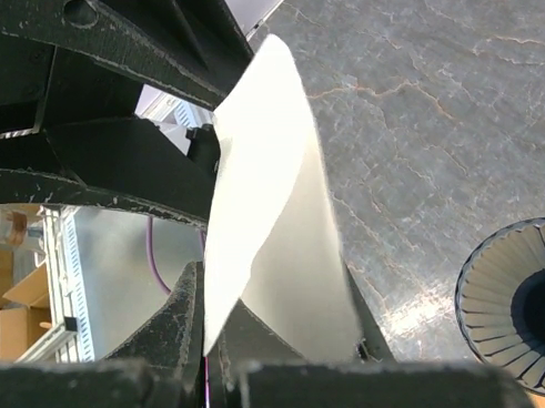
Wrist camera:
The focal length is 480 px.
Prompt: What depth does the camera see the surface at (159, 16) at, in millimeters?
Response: 158

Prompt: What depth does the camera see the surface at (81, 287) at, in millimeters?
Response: 896

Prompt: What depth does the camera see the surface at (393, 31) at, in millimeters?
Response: 620

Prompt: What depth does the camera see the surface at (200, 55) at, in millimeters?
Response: 155

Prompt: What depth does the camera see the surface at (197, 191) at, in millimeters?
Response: 193

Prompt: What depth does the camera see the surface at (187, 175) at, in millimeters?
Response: 197

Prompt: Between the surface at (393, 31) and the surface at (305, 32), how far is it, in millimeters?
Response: 142

